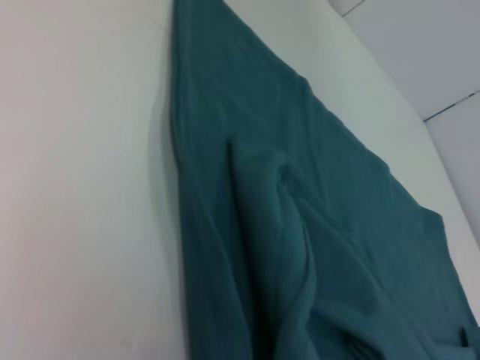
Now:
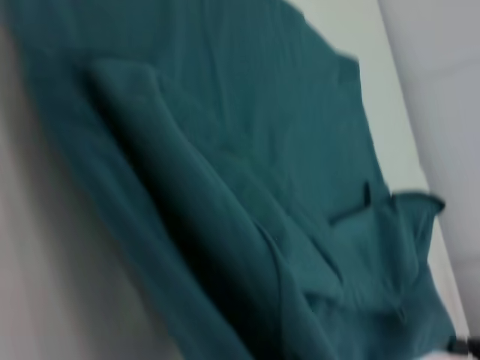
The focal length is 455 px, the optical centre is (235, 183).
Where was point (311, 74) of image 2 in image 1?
[405, 245]
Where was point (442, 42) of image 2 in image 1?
out of view
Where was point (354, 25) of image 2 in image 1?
[432, 201]
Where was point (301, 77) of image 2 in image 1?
[397, 247]
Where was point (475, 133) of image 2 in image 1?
out of view
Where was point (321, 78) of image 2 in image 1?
[414, 249]
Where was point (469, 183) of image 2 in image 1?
out of view
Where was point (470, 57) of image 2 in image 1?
out of view
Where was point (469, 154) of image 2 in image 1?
out of view
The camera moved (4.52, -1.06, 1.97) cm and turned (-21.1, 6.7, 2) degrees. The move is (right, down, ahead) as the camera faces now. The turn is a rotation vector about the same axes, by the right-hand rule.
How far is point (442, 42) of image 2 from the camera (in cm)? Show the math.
In image 1: out of view, so can't triangulate
Estimated depth ~ 90.8 cm
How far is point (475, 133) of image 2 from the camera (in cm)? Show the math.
In image 1: out of view, so can't triangulate
Estimated depth ~ 84.1 cm
